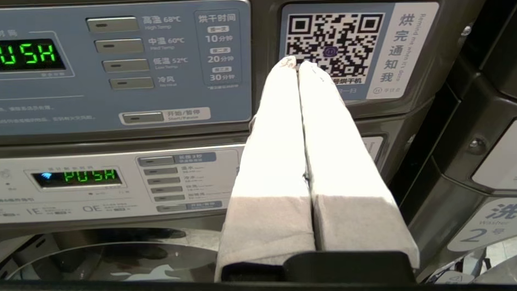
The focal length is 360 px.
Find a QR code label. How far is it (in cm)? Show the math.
Location: (332, 40)
Endpoints: (279, 53), (420, 51)
Size in pixels = √((420 - 279)² + (53 - 51)²) = 141 px
Real size ≈ 9.7 cm
Distance from the camera = focal length × real size / size in pixels = 360 × 9.7 / 141 = 24.8 cm
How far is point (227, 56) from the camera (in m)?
0.23
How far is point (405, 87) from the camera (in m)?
0.27
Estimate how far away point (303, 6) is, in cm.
21.2
